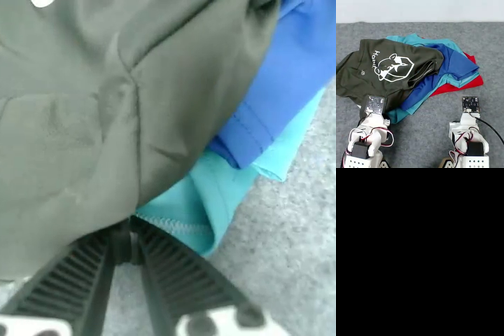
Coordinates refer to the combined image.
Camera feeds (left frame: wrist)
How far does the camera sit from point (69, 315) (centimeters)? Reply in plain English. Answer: The camera is separated from point (69, 315) by 8.3 cm.
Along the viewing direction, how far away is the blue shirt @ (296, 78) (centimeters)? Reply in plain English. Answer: The blue shirt @ (296, 78) is at a depth of 14.4 cm.
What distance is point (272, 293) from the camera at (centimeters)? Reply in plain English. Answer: The camera is separated from point (272, 293) by 15.2 cm.
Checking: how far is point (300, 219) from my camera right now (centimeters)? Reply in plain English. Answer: In this image, the depth of point (300, 219) is roughly 16.4 cm.
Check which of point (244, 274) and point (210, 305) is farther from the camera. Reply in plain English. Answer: Looking at point (244, 274) and point (210, 305), the one further back is point (244, 274).
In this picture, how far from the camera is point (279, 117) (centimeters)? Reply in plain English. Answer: The distance between the lens and point (279, 117) is 14.2 cm.
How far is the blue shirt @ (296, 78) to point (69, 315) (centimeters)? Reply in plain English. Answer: In the real scene, the blue shirt @ (296, 78) and point (69, 315) are separated by 12.9 cm, point to point.
